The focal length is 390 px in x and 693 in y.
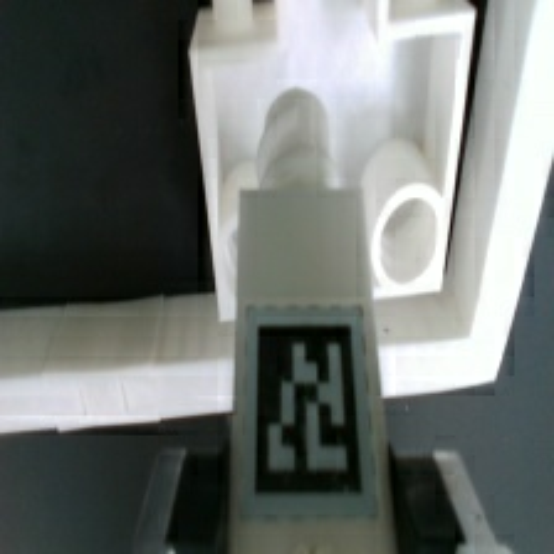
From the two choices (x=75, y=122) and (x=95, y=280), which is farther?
(x=95, y=280)

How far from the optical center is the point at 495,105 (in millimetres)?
162

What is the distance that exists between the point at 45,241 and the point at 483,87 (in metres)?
0.207

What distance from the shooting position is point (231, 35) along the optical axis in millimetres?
143

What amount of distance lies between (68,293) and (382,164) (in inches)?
6.38

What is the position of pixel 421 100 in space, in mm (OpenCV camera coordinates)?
(64, -44, 177)

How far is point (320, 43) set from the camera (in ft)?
0.547

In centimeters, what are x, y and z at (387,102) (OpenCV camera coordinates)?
(4.8, -4.3, 17.7)

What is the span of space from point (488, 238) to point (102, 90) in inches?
6.82

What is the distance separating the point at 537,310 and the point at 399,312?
9.0 centimetres

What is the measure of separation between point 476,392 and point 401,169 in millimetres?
117

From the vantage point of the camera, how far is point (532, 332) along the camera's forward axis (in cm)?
23.1

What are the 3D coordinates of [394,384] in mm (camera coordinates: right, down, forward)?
(58, 32, 201)

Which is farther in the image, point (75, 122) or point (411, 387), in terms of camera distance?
point (411, 387)

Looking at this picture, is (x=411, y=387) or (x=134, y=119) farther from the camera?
(x=411, y=387)

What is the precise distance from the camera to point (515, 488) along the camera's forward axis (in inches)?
10.98

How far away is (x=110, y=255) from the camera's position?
0.645 feet

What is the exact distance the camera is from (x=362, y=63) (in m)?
0.171

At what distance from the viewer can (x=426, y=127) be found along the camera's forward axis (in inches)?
7.09

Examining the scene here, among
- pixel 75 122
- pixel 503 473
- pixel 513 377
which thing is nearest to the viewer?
pixel 75 122

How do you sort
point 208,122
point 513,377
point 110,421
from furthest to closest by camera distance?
point 513,377 > point 110,421 > point 208,122

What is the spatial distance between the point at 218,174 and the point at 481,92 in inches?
4.58

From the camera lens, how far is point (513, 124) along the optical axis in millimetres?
155
